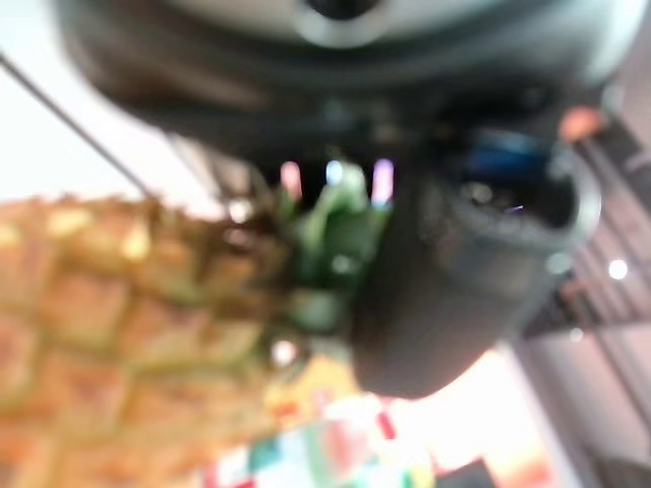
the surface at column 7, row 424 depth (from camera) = 0.065 meters
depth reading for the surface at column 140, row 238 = 0.086 meters
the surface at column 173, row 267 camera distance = 0.085 meters
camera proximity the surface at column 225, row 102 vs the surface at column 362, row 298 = the surface at column 225, row 102
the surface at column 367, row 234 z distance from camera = 0.090 meters
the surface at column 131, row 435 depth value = 0.076 meters
